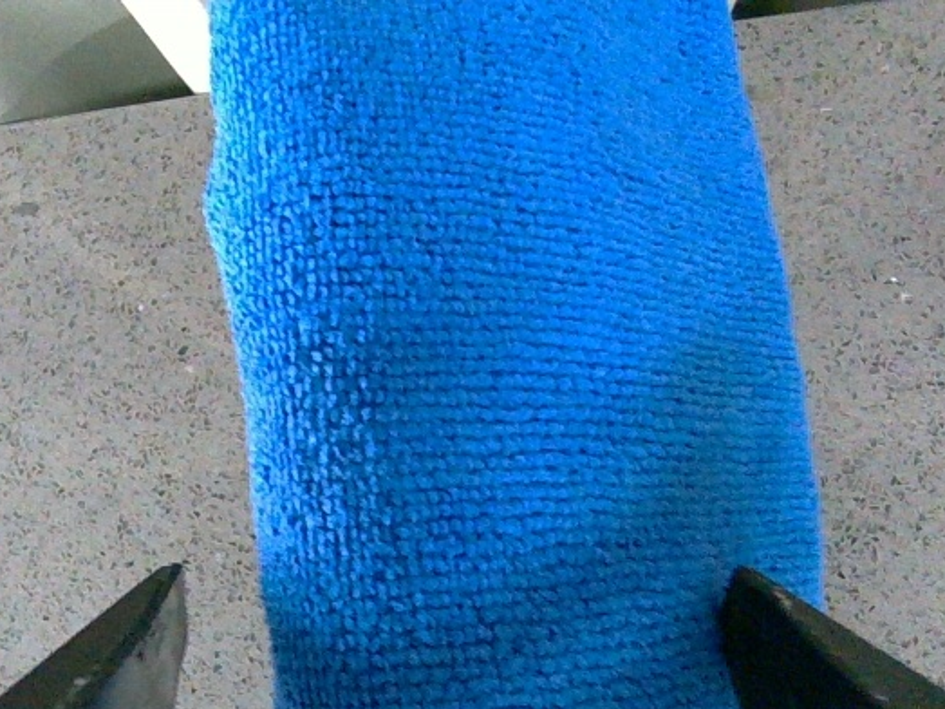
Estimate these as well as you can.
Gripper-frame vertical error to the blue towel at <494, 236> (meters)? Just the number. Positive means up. 0.046
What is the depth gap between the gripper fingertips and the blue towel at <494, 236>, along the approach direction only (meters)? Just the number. 0.016
